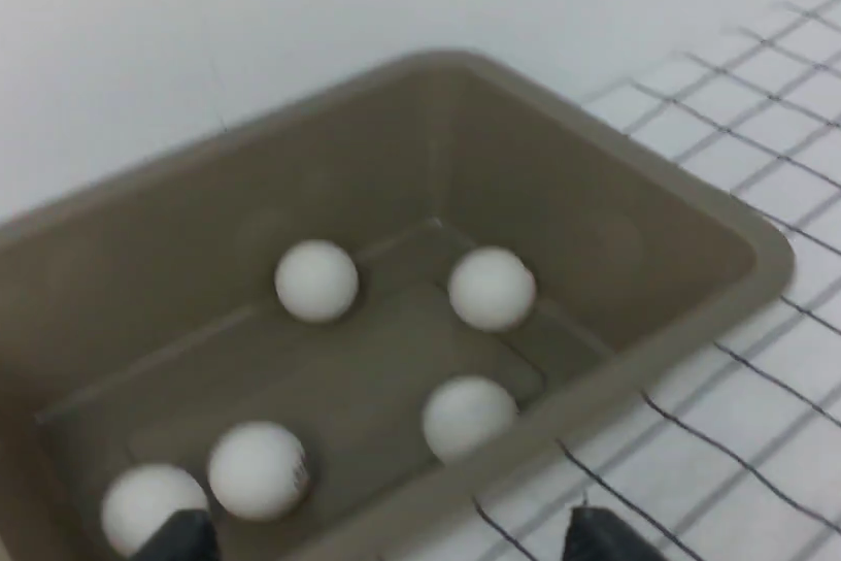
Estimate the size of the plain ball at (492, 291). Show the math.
Real size ≈ 4.5 cm
Opposite edges: (461, 260), (521, 320)
Size in the image = √((521 − 461)² + (320 − 260)²) = 85 px
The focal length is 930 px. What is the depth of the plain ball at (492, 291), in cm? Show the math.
Depth = focal length × real size / size in the image = 930 × 4.5 / 85 = 49.2 cm
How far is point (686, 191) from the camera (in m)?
0.404
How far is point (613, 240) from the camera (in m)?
0.442
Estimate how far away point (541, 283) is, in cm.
49.6
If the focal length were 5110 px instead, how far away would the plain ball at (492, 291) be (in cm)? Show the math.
Depth = focal length × real size / size in the image = 5110 × 4.5 / 85 = 270.5 cm
